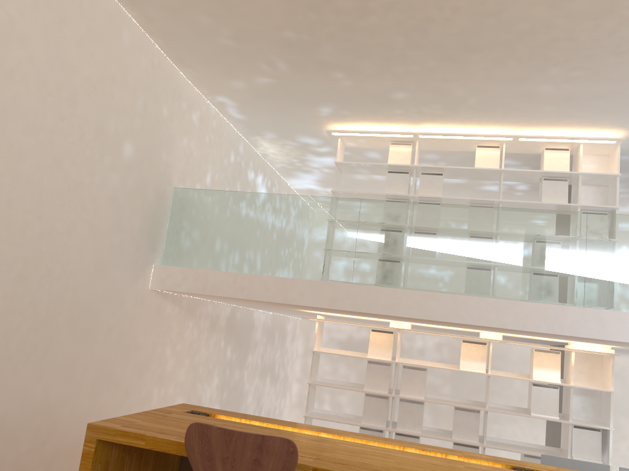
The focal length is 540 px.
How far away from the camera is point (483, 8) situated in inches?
149

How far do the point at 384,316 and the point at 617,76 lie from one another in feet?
8.83

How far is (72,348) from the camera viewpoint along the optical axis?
4.01 m

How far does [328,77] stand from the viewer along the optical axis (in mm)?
4932

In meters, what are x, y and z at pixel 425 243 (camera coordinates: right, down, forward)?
(0.93, 0.07, 4.56)

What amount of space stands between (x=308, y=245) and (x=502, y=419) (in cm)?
596

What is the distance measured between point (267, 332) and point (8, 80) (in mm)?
5676

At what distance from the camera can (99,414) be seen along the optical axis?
14.4 feet

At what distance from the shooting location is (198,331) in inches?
236

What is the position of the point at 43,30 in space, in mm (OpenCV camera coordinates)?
(-1742, -1323, 3507)

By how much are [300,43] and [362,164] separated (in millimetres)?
1786

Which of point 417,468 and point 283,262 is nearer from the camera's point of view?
point 417,468

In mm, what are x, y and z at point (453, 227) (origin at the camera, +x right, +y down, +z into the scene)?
(1154, -64, 4539)

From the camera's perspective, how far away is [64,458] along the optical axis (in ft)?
13.2

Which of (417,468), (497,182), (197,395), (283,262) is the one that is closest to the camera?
(417,468)

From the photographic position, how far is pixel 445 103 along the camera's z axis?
5.15 m

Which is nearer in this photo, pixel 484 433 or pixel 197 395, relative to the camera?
pixel 484 433

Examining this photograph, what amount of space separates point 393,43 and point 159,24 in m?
1.91

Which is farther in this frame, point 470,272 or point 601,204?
point 601,204

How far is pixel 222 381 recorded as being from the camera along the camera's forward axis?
265 inches

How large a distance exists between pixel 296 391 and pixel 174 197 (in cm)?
568

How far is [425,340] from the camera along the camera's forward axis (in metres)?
9.46

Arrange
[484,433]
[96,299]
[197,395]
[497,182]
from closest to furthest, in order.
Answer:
[96,299] < [484,433] < [197,395] < [497,182]
